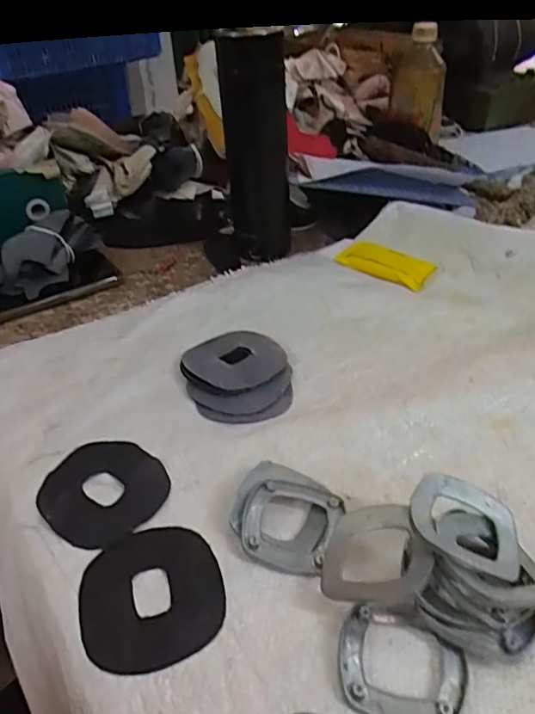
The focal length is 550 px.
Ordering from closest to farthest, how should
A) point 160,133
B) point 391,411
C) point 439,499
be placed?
1. point 439,499
2. point 391,411
3. point 160,133

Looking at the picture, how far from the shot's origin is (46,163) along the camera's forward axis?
24.36 inches

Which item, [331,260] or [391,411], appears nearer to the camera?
[391,411]

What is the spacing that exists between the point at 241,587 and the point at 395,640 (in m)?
0.087

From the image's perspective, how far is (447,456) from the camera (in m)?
0.385

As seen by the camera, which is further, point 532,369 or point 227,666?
point 532,369

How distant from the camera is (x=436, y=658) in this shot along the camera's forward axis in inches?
10.94

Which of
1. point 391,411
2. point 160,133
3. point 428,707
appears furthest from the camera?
point 160,133

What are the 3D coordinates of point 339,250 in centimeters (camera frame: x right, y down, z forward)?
(8.2, -12.2, 63.2)

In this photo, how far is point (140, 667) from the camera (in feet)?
0.909

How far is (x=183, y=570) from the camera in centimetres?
32.0

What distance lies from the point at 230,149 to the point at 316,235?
0.491 ft

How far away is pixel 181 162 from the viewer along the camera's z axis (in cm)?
75.7

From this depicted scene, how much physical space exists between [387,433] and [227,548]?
14.3 centimetres

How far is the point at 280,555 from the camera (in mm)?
325

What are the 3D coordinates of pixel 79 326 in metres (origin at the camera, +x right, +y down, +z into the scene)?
(-0.179, -0.029, 0.524)

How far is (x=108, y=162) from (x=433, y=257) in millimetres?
485

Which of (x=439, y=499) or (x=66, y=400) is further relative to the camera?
(x=66, y=400)

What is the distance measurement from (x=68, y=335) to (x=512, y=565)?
1.334 feet

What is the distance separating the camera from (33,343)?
0.501m

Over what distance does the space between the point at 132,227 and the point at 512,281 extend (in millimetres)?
445

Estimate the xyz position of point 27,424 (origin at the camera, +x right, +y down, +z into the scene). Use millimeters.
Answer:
(-181, 51, 415)

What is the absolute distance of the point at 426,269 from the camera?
0.593m
